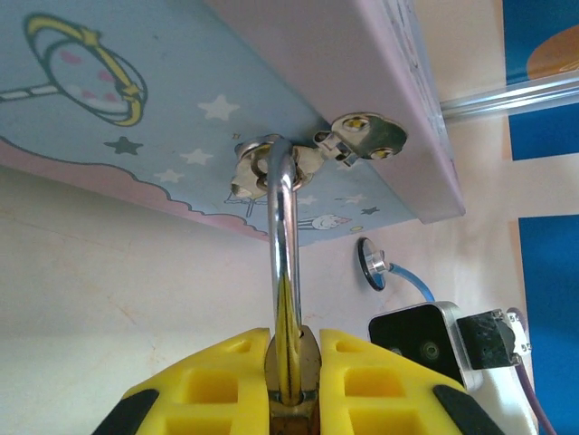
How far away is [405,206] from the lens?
0.397ft

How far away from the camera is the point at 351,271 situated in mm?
275

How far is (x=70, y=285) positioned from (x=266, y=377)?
0.064 meters

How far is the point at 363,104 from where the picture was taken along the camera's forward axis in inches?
2.47

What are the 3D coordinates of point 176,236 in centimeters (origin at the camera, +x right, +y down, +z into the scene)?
(-4.2, 0.7, 13.3)

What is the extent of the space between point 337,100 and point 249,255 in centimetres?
11.8

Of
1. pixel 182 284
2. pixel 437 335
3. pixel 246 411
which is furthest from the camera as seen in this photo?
pixel 437 335

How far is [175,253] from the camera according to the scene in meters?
0.132

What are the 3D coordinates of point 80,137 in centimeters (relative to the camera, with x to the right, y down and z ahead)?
(-3.9, -1.5, 6.6)

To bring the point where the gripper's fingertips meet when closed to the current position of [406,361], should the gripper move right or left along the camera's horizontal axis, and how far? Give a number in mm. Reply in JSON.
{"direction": "right", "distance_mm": 23}

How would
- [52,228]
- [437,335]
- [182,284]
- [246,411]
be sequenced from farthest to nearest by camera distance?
[437,335] → [182,284] → [52,228] → [246,411]

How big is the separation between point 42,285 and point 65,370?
24mm

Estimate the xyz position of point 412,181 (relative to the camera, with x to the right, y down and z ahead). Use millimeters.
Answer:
(35, -10, 100)

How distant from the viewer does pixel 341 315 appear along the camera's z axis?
25.3cm

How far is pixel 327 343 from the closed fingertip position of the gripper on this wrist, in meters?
0.015

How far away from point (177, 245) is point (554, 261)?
25.43 inches

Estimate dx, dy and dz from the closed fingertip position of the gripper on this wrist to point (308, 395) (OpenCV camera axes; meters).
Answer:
(0.002, -0.001, -0.026)

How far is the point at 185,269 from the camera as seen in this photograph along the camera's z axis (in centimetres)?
13.5

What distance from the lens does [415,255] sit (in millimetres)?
476

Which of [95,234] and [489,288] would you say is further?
[489,288]

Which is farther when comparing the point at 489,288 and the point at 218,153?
the point at 489,288

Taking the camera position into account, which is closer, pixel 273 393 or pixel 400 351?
pixel 273 393

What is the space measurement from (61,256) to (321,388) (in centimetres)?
7.9

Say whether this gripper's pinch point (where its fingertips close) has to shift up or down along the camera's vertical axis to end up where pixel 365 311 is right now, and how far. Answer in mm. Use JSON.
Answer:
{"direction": "down", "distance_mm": 43}

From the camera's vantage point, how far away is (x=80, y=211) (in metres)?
0.103

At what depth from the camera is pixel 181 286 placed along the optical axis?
0.435 ft
